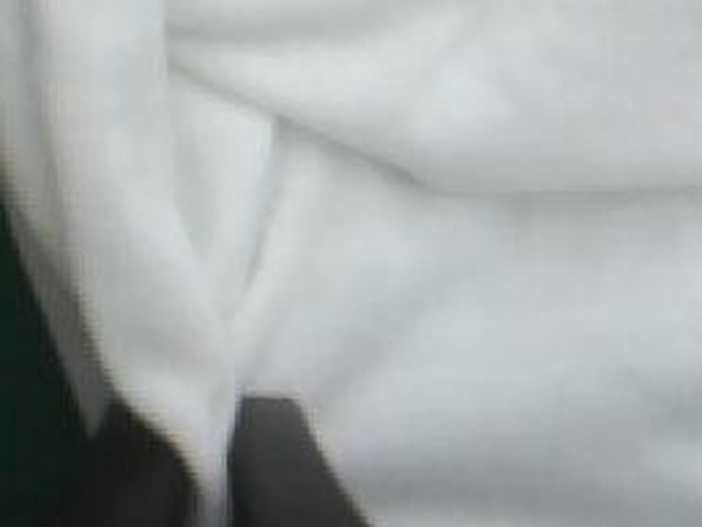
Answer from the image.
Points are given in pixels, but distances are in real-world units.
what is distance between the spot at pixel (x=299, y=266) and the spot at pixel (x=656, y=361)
Around 3 cm.
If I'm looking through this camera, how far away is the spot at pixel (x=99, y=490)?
Around 10 cm.
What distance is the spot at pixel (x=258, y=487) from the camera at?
Around 10 cm.
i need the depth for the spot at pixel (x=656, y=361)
Around 13 cm.
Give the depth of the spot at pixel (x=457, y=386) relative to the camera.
Around 13 cm.
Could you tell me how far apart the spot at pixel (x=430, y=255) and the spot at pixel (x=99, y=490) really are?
Around 4 cm.
